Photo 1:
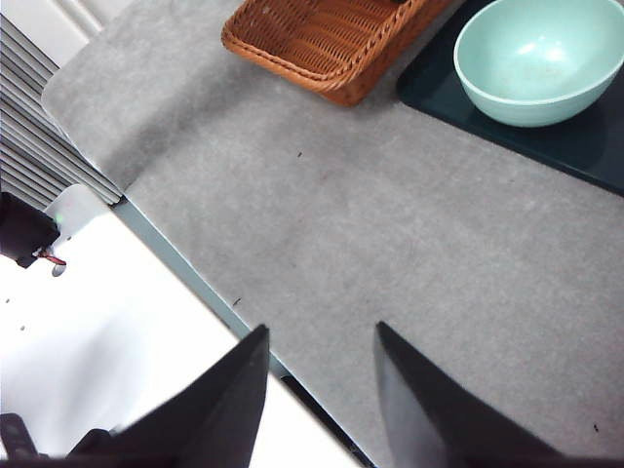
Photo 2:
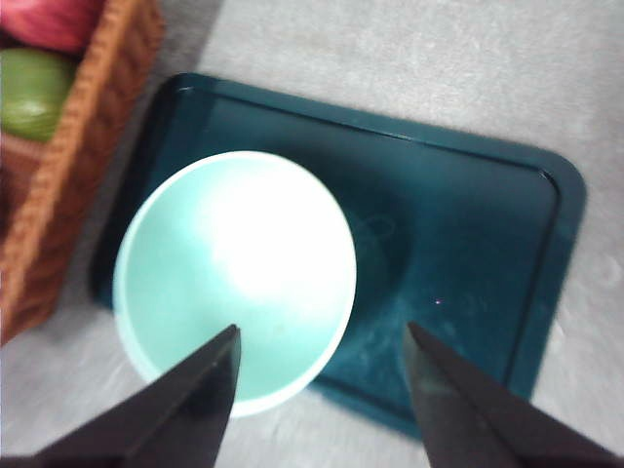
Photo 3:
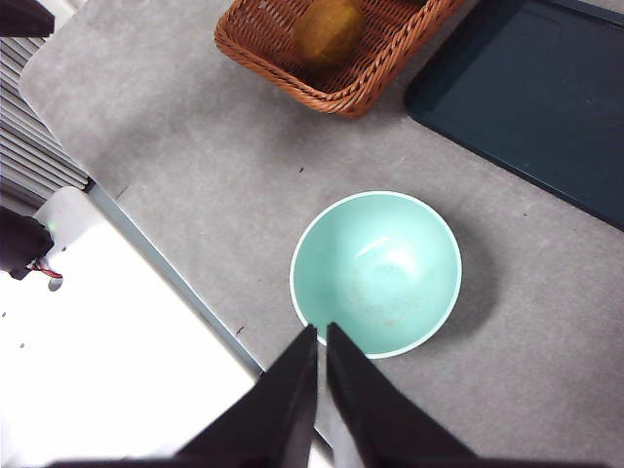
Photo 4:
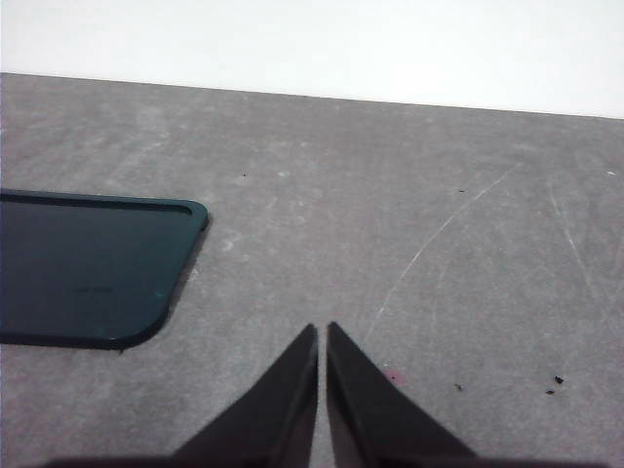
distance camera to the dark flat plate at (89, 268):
31.0 centimetres
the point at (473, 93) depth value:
66.6 centimetres
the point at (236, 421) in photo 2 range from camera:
25.5 centimetres
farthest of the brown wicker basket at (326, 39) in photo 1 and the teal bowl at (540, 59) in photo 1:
the brown wicker basket
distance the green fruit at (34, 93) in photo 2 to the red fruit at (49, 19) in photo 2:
4.3 centimetres
